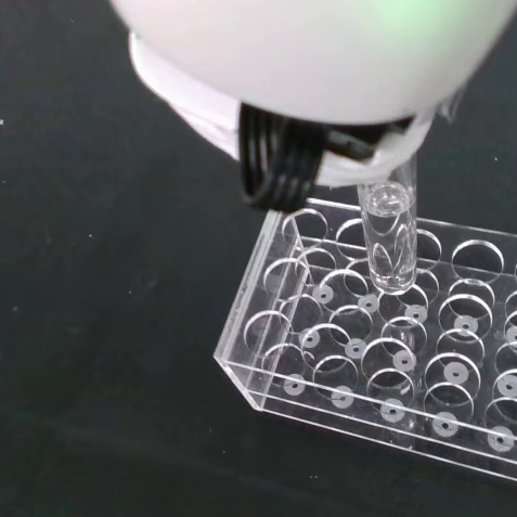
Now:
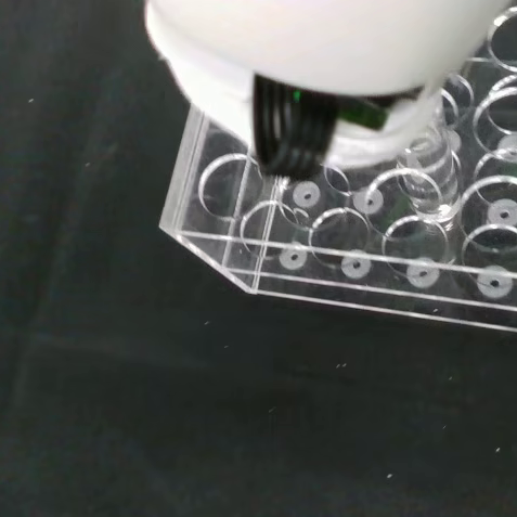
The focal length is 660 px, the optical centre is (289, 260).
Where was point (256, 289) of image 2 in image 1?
[262, 408]
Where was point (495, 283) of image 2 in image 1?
[446, 425]
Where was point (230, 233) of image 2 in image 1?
[253, 365]
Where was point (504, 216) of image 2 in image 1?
[456, 375]
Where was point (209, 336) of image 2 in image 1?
[219, 441]
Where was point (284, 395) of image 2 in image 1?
[274, 496]
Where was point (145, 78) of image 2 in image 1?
[191, 231]
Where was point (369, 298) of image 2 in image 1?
[347, 424]
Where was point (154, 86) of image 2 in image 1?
[198, 237]
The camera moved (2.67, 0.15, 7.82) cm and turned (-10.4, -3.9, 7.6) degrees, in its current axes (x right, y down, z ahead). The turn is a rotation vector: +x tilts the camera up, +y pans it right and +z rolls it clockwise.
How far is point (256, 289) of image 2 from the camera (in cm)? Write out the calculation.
Match in image 1: (262, 408)
Lens distortion: small
Without the rotation = (262, 408) rotated by (10.4, 3.9, -7.6) degrees = (319, 285)
Disparity in x = 319 − 256 = 63 px
Pixels from centre = 319 − 289 = 30 px
Depth = (focal length × move right − pixels from centre × move ahead) ÷ disparity = (660 × 2.67 − 30 × 7.82) ÷ 63 = (1762.2 − 234.6) ÷ 63 = 1527.6 ÷ 63 = 24.2 cm
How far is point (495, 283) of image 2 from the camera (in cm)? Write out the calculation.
Match in image 1: (446, 425)
Lens distortion: small
Without the rotation = (446, 425) rotated by (10.4, 3.9, -7.6) degrees = (502, 279)
Disparity in x = 502 − 495 = 7 px, too small to triangulate
Estimated depth ≈ 22.7 cm
